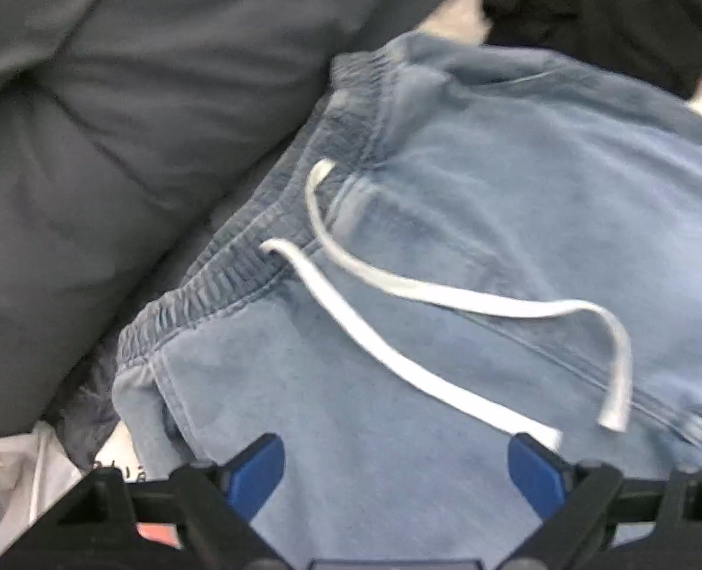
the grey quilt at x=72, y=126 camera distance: 22.0 cm
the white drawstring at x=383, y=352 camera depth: 25.7 cm
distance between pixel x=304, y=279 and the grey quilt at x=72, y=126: 18.0 cm
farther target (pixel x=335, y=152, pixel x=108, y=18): Pixel x=335, y=152
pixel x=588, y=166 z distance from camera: 26.9 cm
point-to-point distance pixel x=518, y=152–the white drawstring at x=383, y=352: 16.8 cm
